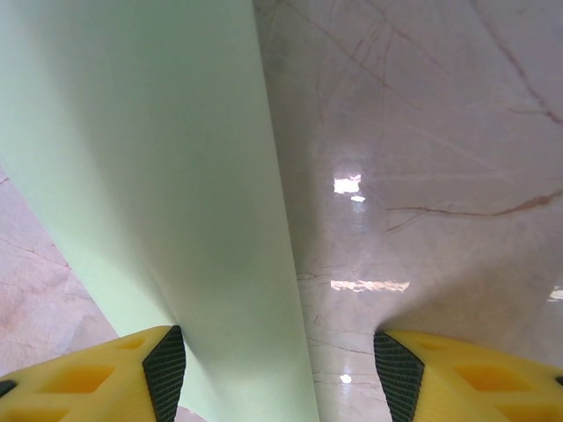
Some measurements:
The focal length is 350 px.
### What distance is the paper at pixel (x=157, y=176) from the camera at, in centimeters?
The paper at pixel (x=157, y=176) sits about 8.0 centimeters away.

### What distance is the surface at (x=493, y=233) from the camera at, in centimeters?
The surface at (x=493, y=233) sits about 6.2 centimeters away.

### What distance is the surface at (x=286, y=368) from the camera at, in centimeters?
The surface at (x=286, y=368) sits about 10.8 centimeters away.

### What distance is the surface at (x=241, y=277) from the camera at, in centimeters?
The surface at (x=241, y=277) sits about 8.9 centimeters away.

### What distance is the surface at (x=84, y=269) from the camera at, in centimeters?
The surface at (x=84, y=269) sits about 12.2 centimeters away.

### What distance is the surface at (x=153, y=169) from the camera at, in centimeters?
The surface at (x=153, y=169) sits about 7.9 centimeters away.

